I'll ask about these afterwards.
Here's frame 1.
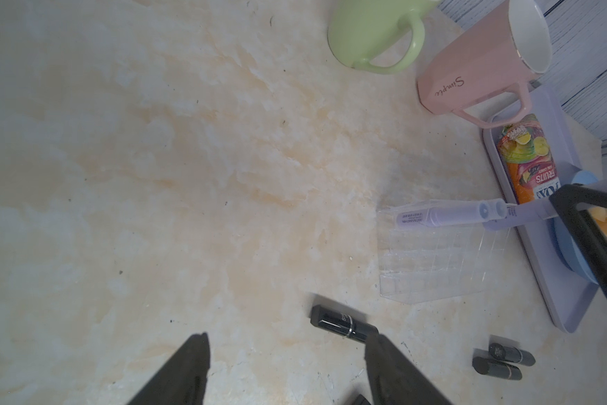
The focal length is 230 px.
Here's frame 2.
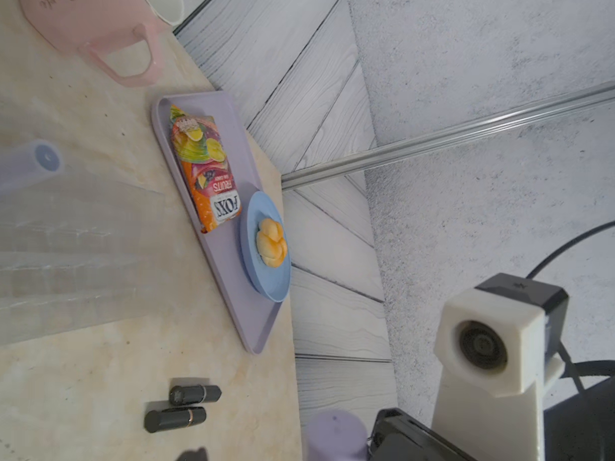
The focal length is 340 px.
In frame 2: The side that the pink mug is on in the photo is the left.
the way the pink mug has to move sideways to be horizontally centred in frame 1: left.
